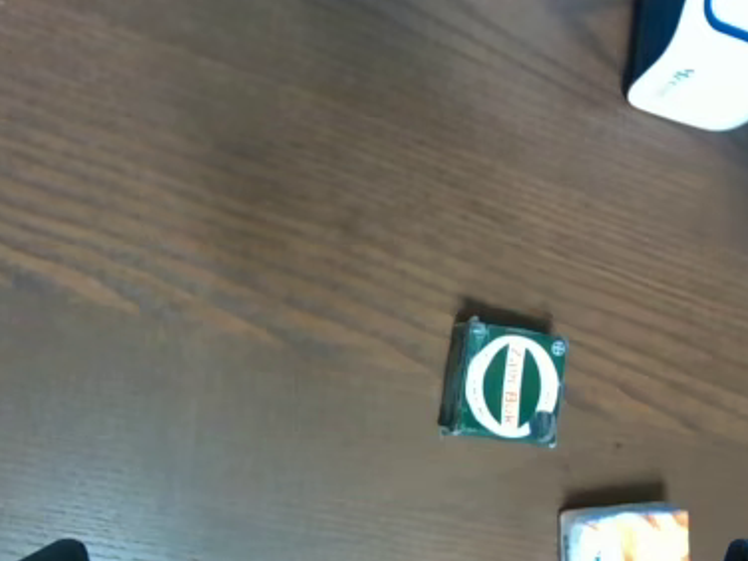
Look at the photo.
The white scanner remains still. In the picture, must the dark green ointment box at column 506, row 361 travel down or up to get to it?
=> Up.
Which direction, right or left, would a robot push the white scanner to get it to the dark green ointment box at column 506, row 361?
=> Left.
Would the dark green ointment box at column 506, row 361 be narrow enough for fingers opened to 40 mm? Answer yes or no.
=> No.
